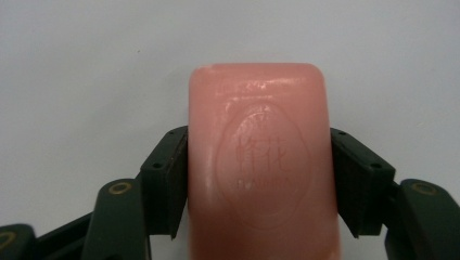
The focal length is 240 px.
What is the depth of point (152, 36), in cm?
11.8
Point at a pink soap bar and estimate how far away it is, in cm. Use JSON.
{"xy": [263, 207], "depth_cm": 7.6}
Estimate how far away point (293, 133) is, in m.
0.079
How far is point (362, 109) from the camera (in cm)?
11.3
